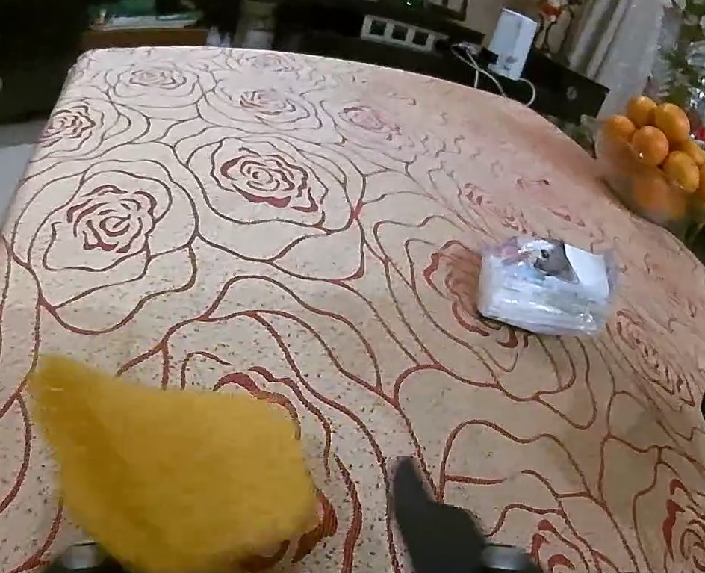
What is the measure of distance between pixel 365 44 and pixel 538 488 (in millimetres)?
1324

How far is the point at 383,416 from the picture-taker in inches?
6.44

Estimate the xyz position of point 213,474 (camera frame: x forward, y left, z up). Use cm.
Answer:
(10.1, 3.3, -4.5)

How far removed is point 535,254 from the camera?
8.81 inches

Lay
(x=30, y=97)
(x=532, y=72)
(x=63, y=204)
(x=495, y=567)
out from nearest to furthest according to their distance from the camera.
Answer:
(x=495, y=567) < (x=63, y=204) < (x=30, y=97) < (x=532, y=72)

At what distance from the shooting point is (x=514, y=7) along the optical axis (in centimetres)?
172.6

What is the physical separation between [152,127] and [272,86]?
162mm

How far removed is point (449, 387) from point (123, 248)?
0.515 feet

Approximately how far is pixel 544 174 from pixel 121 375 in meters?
0.44

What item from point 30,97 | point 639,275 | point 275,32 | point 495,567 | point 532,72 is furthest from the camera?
point 532,72

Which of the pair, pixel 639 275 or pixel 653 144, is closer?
pixel 639 275

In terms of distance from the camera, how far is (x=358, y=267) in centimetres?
22.8

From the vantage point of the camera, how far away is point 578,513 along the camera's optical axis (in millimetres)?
153

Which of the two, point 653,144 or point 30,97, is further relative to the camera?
point 30,97

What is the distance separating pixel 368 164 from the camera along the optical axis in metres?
0.33

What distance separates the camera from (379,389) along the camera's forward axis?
0.566ft

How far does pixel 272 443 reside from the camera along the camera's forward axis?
122 mm

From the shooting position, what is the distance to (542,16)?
1558 millimetres

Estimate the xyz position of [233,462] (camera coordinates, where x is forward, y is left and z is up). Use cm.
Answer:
(10.8, 3.0, -4.4)

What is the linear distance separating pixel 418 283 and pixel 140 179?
0.542 ft

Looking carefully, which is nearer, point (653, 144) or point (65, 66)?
point (653, 144)

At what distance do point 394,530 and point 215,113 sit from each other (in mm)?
320

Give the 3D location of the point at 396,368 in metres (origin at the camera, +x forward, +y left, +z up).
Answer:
(0.183, -0.018, -0.033)
